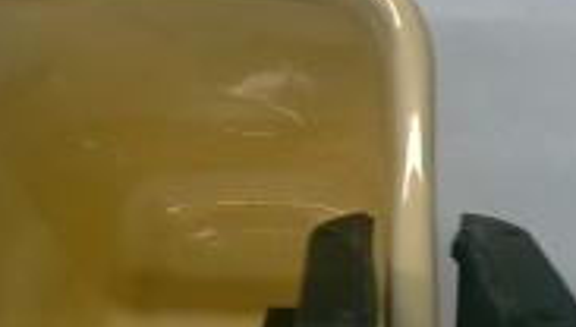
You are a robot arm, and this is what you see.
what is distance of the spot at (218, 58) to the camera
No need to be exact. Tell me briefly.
The distance between the lens and the spot at (218, 58) is 0.13 metres.
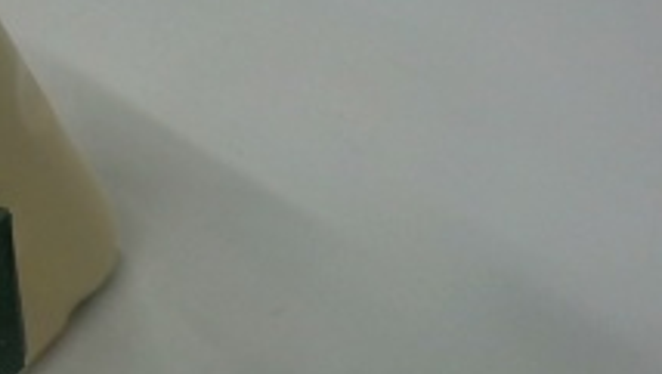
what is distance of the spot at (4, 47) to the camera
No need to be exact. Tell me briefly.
The distance between the lens and the spot at (4, 47) is 0.14 metres.
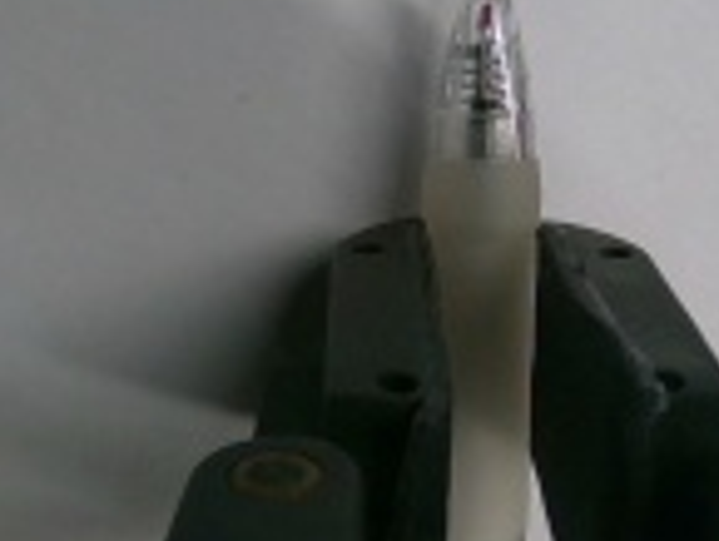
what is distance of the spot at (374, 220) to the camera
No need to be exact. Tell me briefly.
The distance between the lens and the spot at (374, 220) is 0.09 metres.
